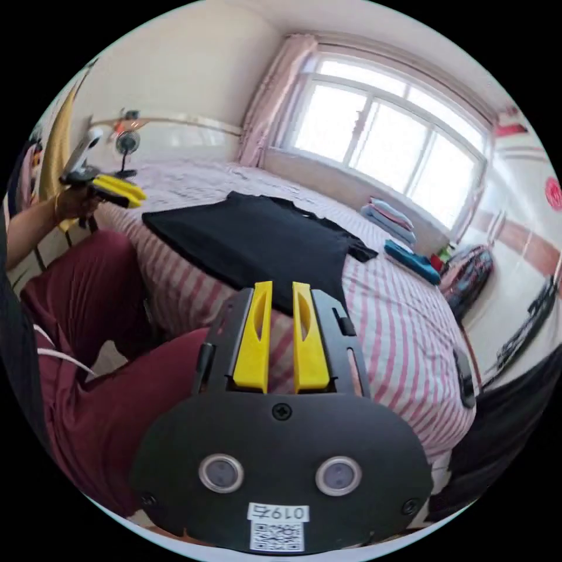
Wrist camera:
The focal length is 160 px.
Checking: how far is pixel (x=169, y=164) from pixel (x=366, y=290)?
Options: 202.3 centimeters | 309.0 centimeters
202.3 centimeters
When you look at this photo, can you tell me which of the two, pixel (x=261, y=230) or pixel (x=150, y=280), is positioned farther away from the camera that took it?
Options: pixel (x=261, y=230) | pixel (x=150, y=280)
pixel (x=261, y=230)
Of pixel (x=366, y=290) and pixel (x=172, y=294), which has the smaller depth?
Options: pixel (x=366, y=290) | pixel (x=172, y=294)
pixel (x=172, y=294)
Distance between pixel (x=150, y=280) and pixel (x=188, y=188) please
Options: 64.7 centimeters | 8.6 centimeters | 33.0 centimeters | 16.9 centimeters
64.7 centimeters
Distance of pixel (x=373, y=223) from the lens?
Options: 79.3 centimeters | 150.2 centimeters
150.2 centimeters
Of the two, pixel (x=169, y=164) and pixel (x=188, y=188), which one is farther back?
Options: pixel (x=169, y=164) | pixel (x=188, y=188)
pixel (x=169, y=164)
